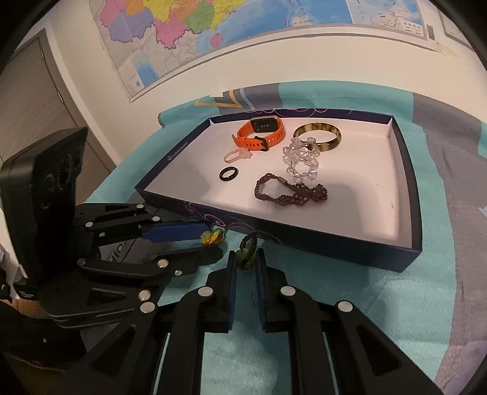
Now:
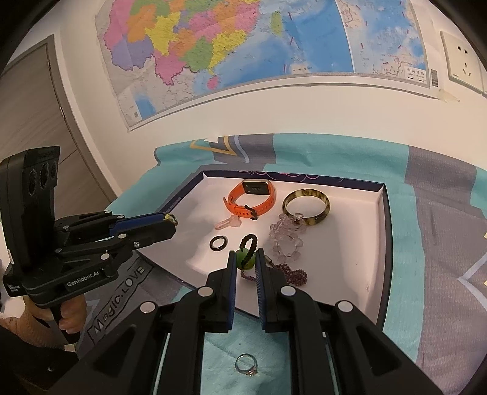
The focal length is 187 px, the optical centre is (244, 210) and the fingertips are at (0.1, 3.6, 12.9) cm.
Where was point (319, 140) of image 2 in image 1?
[325, 86]
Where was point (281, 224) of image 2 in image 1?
[294, 149]
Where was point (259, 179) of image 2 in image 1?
[268, 116]
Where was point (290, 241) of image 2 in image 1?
[305, 163]
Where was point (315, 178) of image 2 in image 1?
[324, 112]
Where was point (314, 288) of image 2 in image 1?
[335, 206]
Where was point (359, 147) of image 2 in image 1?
[365, 92]
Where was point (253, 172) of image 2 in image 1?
[261, 111]
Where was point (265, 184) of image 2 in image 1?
[274, 119]
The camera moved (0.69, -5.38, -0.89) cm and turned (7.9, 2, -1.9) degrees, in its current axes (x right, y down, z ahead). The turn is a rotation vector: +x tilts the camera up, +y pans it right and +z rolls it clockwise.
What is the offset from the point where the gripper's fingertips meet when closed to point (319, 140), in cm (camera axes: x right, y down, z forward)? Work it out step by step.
Same point in image 1: (325, 86)
Lens distortion: too large to triangulate
Depth by eye: about 29.2 cm
Right of the camera: about 13.1 cm
Down from the camera: about -12.3 cm
From the fingertips = (right, down, depth) - fingertips = (13.1, -12.3, 29.2) - (0.1, 3.6, 12.9) = (13.0, -15.9, 16.3) cm
Would closing now pinch that exact spot? no
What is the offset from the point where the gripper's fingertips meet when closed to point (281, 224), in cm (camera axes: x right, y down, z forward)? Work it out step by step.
Same point in image 1: (294, 149)
Lens distortion: too large to triangulate
Depth by eye: about 20.0 cm
Right of the camera: about 4.1 cm
Down from the camera: about 1.6 cm
From the fingertips = (right, down, depth) - fingertips = (4.1, 1.6, 20.0) - (0.1, 3.6, 12.9) = (4.0, -2.0, 7.1) cm
Would closing now pinch that exact spot? no
